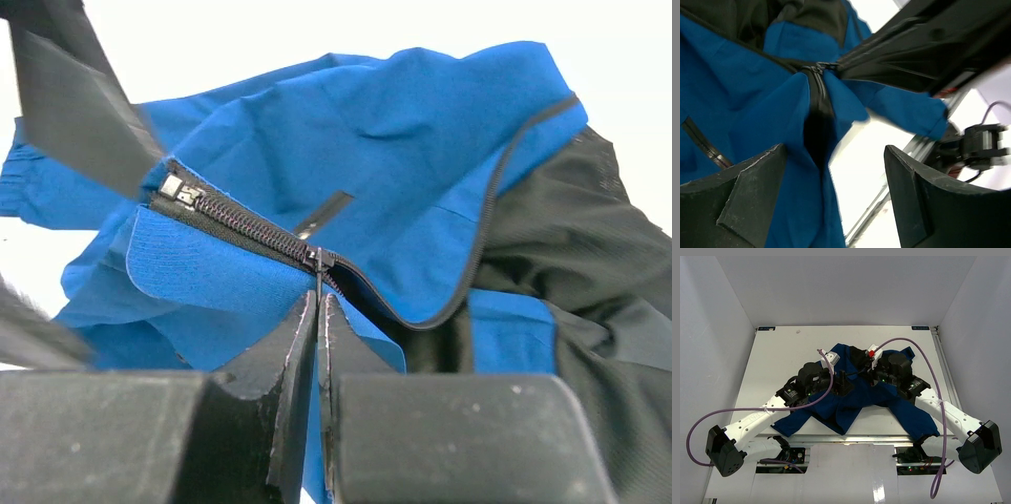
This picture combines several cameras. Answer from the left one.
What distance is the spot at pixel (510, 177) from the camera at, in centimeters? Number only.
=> 31.2
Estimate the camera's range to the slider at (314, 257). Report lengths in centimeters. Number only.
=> 15.0
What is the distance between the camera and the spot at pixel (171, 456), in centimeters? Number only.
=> 3.0
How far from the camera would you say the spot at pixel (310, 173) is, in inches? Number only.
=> 13.9
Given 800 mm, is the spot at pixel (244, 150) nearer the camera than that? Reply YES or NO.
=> YES.
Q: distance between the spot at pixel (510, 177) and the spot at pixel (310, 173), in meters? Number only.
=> 0.160
